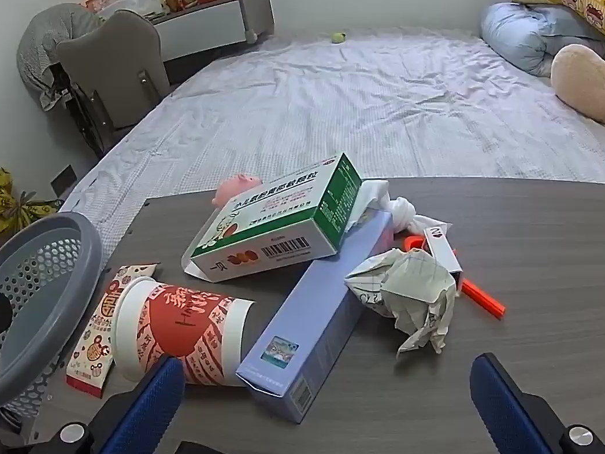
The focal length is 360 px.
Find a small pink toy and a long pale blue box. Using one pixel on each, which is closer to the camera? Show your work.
Small pink toy: pixel (235, 187), depth ≈ 32.2 cm
Long pale blue box: pixel (314, 324), depth ≈ 19.5 cm
Depths: 19.5 < 32.2
Closer to the camera: long pale blue box
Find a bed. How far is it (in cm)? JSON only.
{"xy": [383, 104], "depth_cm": 71.6}
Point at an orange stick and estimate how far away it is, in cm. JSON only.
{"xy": [484, 298], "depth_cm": 23.3}
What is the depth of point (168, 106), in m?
0.933
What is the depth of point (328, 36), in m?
1.318
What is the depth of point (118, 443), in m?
0.066
